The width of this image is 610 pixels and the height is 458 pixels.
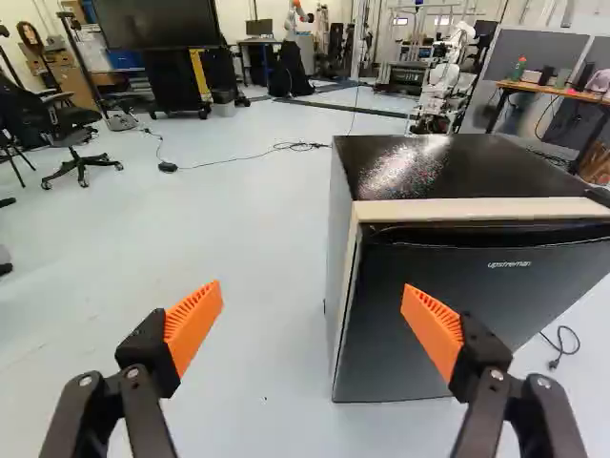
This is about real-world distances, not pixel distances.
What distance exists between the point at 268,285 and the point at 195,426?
2.017 ft

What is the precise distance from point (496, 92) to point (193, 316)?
377.8 centimetres

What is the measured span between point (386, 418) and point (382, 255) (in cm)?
76.4

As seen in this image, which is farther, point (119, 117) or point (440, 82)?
point (119, 117)

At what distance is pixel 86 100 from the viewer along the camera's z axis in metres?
3.75

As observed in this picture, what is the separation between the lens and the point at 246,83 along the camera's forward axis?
6.63 m

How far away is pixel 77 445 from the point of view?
7.5 cm

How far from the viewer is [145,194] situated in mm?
1929

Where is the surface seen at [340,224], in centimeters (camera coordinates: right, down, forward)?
(6.0, -3.2, 51.7)

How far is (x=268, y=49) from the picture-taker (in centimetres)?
532.1

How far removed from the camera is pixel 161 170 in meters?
2.27

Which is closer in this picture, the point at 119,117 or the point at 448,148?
the point at 448,148

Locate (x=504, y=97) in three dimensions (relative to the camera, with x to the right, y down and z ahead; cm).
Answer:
(206.7, -153.3, 240.7)

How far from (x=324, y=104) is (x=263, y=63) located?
2.47m

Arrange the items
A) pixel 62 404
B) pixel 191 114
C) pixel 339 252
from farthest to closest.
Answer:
1. pixel 191 114
2. pixel 339 252
3. pixel 62 404

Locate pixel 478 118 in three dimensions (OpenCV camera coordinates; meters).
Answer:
(2.131, -1.555, 2.900)

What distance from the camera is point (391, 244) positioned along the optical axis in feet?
1.06

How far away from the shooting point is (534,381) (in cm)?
10.0

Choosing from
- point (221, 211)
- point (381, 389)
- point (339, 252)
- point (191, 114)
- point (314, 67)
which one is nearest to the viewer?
point (339, 252)

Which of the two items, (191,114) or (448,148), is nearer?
(448,148)

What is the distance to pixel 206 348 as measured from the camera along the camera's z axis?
957 millimetres

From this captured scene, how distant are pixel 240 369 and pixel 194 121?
4065 millimetres

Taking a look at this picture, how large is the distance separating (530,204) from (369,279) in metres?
0.29
